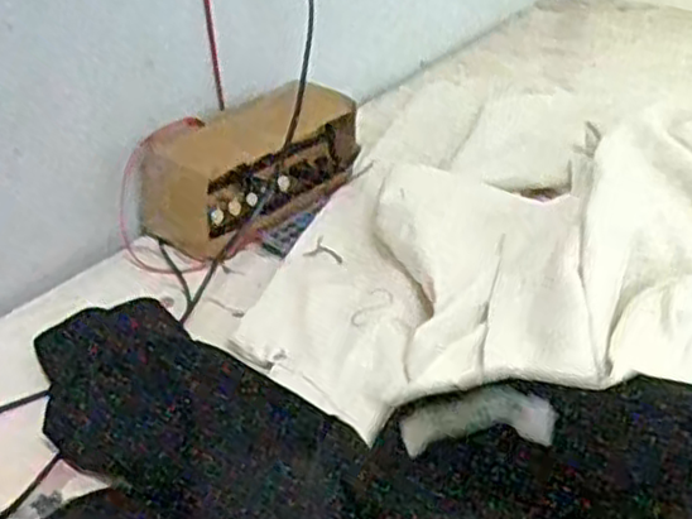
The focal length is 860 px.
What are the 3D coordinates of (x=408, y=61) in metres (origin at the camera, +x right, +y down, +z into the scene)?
(0.065, -0.209, 0.918)

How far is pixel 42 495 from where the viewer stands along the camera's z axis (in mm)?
453

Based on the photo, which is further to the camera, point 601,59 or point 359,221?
point 601,59

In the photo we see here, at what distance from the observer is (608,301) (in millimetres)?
503

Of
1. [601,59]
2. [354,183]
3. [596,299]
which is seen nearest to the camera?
[596,299]

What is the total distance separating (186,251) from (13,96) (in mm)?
168

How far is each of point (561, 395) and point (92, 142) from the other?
1.323 ft

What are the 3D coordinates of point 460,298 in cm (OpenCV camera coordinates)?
(7.1, 2.4, 54.1)

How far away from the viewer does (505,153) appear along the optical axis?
27.95 inches

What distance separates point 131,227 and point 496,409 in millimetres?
393

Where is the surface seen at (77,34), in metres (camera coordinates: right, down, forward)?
(-0.181, -0.152, 0.573)

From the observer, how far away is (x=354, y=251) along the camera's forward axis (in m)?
0.631

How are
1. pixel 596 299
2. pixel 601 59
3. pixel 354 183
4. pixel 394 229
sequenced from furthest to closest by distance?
1. pixel 601 59
2. pixel 354 183
3. pixel 394 229
4. pixel 596 299

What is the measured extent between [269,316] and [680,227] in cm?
26.2

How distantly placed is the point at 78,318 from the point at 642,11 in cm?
85.7

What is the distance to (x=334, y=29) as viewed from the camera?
2.627 ft

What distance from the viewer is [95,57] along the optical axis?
0.599 meters

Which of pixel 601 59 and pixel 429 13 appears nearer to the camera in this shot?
pixel 429 13

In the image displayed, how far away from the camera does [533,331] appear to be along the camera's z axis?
19.55 inches

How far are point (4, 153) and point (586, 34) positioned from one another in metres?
0.767

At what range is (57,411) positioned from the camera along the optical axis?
0.486 meters

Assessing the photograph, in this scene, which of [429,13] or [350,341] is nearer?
[350,341]

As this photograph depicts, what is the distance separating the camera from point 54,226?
61.5 centimetres
